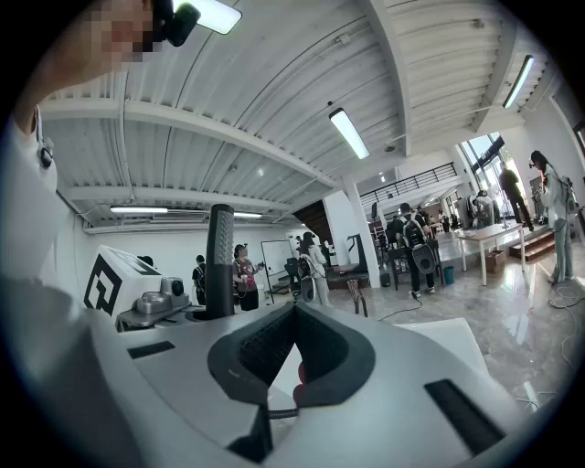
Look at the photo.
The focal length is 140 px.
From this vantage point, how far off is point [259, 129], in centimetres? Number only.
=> 149.3
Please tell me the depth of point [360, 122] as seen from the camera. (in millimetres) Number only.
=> 1580
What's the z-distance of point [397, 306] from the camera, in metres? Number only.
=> 1.767
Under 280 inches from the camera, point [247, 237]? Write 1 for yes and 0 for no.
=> 1
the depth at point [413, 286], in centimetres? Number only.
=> 185.2
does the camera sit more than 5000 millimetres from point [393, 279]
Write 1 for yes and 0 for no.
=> 0
